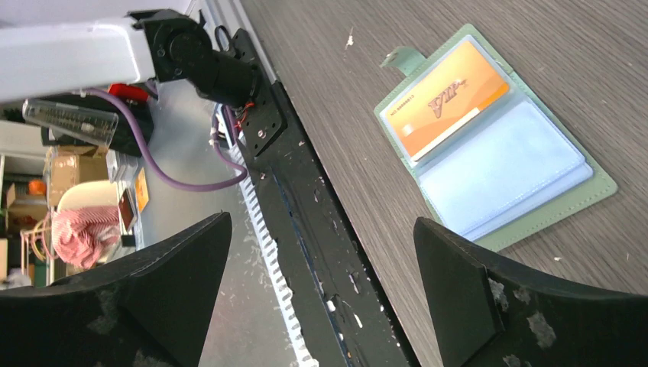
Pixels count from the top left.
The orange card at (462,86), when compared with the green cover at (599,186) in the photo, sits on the left.
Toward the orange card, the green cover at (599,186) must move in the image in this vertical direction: up.
